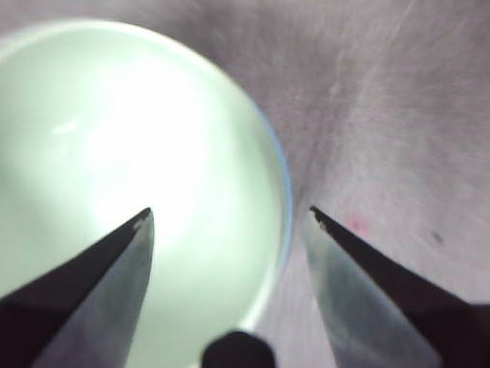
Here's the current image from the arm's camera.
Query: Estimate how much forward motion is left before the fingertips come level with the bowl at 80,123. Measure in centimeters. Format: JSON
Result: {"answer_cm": 8.7}
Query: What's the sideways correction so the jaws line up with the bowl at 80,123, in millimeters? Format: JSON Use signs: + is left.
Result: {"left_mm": 74}
